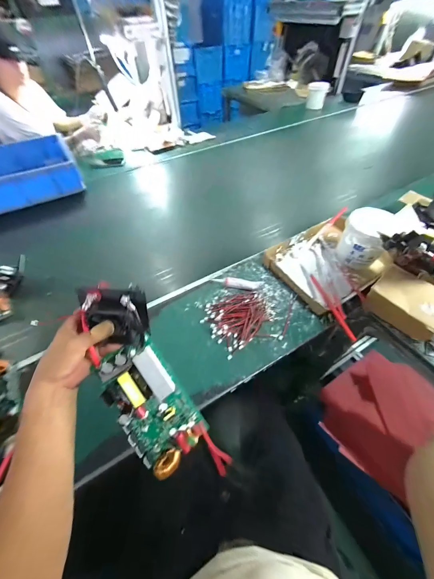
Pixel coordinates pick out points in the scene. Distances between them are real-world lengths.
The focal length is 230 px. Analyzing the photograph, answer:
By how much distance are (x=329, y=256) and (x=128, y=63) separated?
171.5 centimetres

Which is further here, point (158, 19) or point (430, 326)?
point (158, 19)

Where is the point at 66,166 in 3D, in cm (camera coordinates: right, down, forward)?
(-61.2, -49.7, 91.4)

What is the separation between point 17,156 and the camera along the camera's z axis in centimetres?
108.3

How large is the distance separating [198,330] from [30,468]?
1.116 ft

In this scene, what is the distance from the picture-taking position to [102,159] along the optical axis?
119.8cm

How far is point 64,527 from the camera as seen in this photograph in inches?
11.12

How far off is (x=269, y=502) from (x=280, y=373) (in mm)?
762

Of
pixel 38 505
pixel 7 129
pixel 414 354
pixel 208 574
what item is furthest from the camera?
pixel 7 129

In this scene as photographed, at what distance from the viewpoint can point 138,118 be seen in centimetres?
149.7

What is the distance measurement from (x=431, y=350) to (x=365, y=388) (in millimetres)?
482

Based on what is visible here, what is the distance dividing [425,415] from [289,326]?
0.77 metres

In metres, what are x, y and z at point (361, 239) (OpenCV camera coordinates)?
(0.362, -0.125, 0.567)

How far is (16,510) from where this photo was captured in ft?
0.84

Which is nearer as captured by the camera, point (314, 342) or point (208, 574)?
point (208, 574)

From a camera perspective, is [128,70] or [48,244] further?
[128,70]

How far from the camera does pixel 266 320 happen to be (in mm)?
534

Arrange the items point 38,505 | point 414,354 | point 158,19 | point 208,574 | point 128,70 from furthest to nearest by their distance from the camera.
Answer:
point 128,70, point 158,19, point 414,354, point 208,574, point 38,505

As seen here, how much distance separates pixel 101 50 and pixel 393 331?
223.1 cm

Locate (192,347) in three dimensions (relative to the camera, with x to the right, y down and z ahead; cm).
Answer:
(-5.6, 13.3, 52.1)

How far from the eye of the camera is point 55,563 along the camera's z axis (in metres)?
0.27

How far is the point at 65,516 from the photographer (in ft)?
0.94

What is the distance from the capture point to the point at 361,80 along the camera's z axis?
188.0cm
